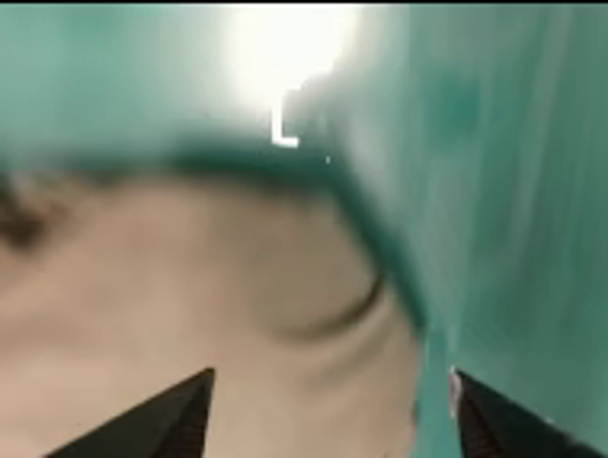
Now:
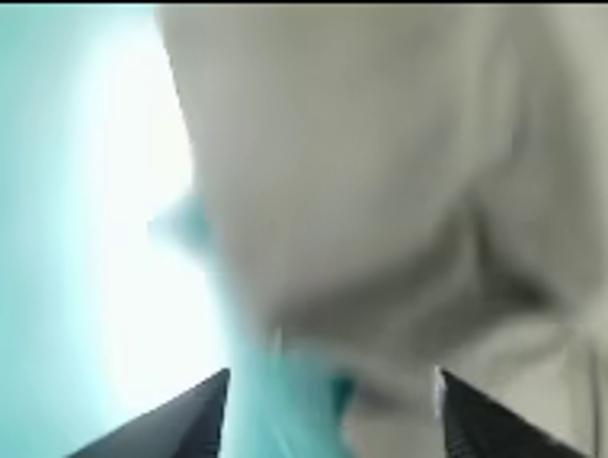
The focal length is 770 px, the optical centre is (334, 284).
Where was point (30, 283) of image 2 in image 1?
out of view
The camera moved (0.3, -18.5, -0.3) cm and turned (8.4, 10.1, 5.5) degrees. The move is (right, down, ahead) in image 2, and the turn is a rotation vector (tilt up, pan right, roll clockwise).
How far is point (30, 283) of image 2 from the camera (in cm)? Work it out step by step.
Same point in image 1: out of view, so can't triangulate
Depth by eye ≈ 29.0 cm
